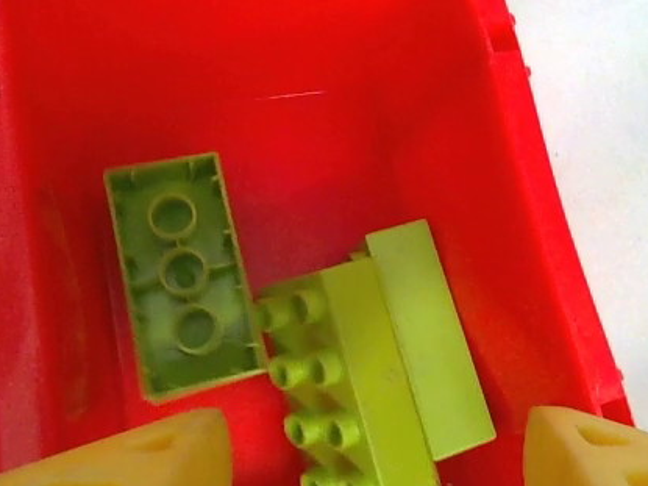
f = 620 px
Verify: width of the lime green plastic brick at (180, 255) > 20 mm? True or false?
True.

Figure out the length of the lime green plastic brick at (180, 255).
About 61 mm.

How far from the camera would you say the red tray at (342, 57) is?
Somewhere near 189 mm.

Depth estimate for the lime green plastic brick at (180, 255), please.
166 mm or so.

